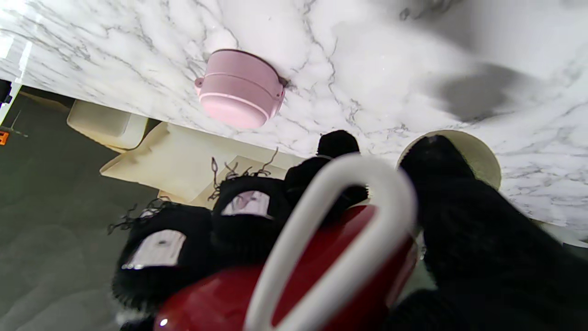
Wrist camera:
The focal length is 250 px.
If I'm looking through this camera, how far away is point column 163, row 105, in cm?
39.7
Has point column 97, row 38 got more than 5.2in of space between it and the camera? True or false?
True
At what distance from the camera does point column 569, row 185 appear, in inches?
13.1
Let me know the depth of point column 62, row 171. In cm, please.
49.3
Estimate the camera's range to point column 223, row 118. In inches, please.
9.2
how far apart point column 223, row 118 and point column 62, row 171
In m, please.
0.469
